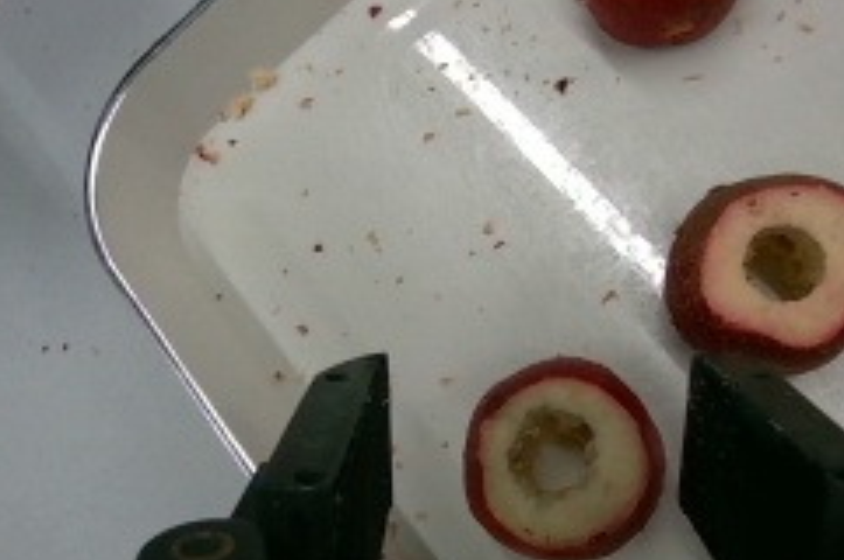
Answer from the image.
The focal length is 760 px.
1. Should a rope on the cored red fruit located at (x=562, y=453) be pulled rightwards to centre it in the frame?
Options: no | yes
no
2. If you pull the cored red fruit located at (x=562, y=453) toward the centre of the photo, on which side of it are you, left or right?
Options: right | left
left
